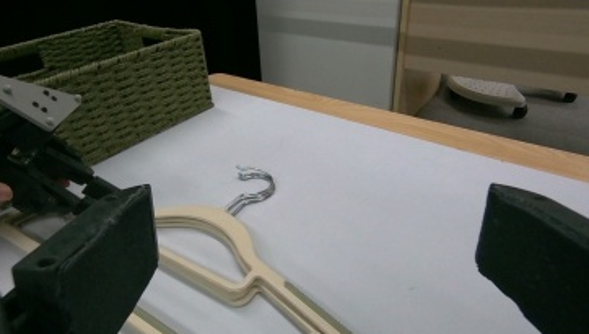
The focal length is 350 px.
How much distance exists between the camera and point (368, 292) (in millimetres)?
272

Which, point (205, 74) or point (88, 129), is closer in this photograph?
point (88, 129)

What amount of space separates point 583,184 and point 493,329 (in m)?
0.22

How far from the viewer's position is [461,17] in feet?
4.28

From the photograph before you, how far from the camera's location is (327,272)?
0.952ft

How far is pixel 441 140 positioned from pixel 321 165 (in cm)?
17.8

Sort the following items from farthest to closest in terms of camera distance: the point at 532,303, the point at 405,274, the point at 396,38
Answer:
the point at 396,38 → the point at 405,274 → the point at 532,303

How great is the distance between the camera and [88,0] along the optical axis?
987 mm

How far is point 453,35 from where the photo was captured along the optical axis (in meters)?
1.35

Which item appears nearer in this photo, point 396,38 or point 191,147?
point 191,147

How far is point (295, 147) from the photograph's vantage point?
46.1 centimetres

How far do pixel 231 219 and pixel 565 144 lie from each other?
5.512ft

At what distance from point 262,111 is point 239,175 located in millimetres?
175

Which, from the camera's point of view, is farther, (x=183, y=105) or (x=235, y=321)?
(x=183, y=105)

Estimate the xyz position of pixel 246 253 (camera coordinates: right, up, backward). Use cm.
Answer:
(-4.2, -7.5, -30.6)

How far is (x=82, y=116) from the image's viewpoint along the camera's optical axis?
1.401 ft

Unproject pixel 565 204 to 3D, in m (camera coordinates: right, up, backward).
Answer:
(0.256, -0.036, -0.339)

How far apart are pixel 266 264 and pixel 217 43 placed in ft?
4.27

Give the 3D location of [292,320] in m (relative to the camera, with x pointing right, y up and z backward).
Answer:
(-0.002, -0.112, -0.255)

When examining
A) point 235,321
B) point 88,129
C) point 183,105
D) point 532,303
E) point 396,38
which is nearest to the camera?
point 532,303

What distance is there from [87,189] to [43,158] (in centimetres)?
4.8

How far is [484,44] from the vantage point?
1.30m

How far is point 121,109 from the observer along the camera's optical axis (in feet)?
1.52
